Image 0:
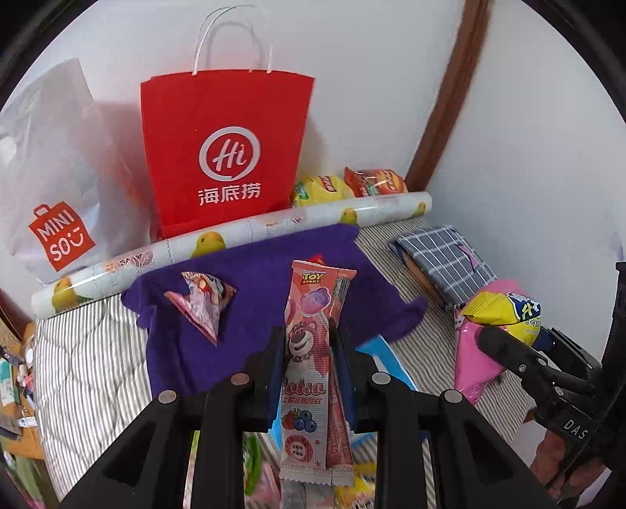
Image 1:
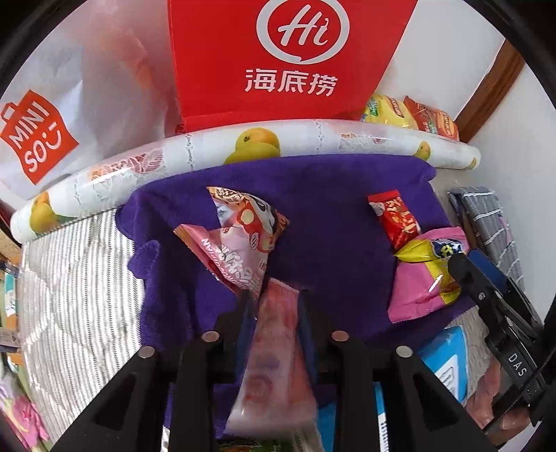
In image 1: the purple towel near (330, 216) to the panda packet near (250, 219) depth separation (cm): 7.6
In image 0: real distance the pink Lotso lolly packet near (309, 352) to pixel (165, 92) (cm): 29.5
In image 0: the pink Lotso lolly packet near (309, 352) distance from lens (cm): 10.5
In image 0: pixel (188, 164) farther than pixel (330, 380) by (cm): 16.2
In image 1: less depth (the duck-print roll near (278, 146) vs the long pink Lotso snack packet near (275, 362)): long pink Lotso snack packet
